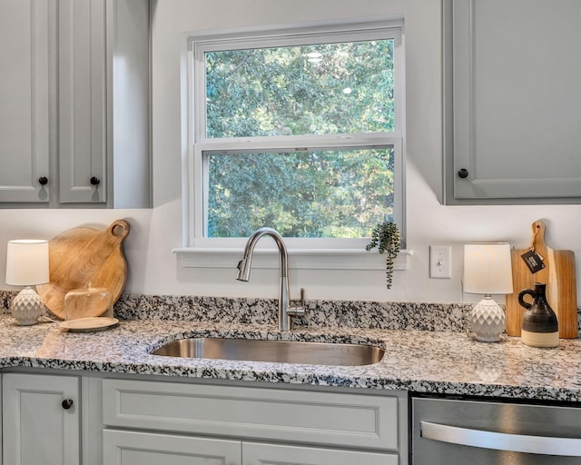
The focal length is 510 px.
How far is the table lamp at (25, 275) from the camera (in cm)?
218.8
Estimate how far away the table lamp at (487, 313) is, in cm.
184.5
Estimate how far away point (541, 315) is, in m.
1.729
